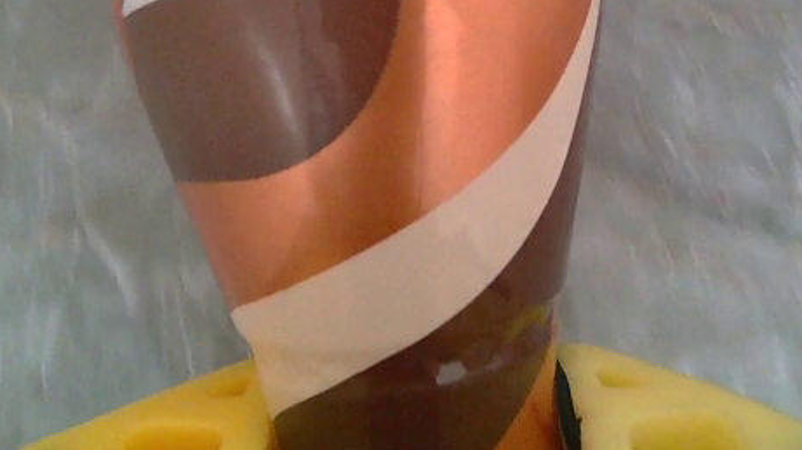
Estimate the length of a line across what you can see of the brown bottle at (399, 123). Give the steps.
Physical size: about 4.2 cm
Edge pixels: (152, 123), (587, 123)
Size in the image = 587 - 152 = 435 px
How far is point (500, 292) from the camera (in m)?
0.063
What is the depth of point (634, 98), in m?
0.114
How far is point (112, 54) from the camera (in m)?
0.111
